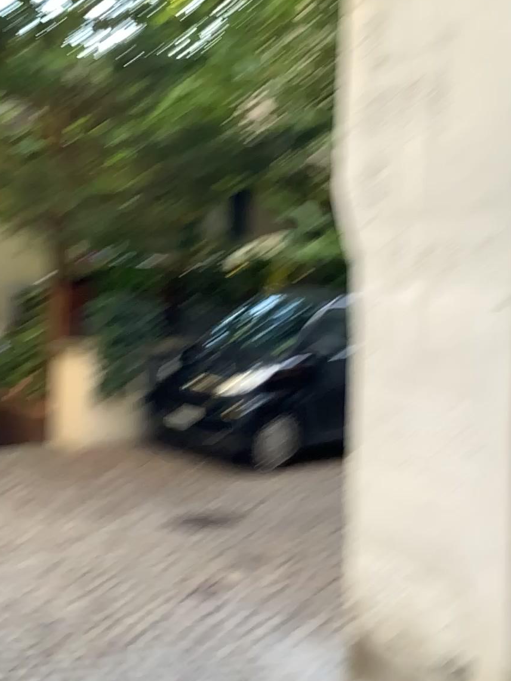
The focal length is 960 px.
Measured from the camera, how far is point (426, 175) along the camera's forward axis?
3336mm

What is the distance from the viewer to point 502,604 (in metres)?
3.00

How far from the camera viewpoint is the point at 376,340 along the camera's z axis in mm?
3596

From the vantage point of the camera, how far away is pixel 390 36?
3528 mm

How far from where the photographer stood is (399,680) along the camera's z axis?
3508mm

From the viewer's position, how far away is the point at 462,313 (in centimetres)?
316

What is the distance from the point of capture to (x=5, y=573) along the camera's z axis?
4855 mm

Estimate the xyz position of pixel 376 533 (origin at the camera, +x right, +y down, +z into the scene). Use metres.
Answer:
(0.45, 0.71, 3.64)

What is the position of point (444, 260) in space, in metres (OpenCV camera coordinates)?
(0.63, -0.27, 3.25)

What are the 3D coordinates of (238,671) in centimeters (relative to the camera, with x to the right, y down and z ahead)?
(-7, 124, 370)

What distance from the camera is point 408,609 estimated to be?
3460 millimetres

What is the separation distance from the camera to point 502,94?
9.67ft
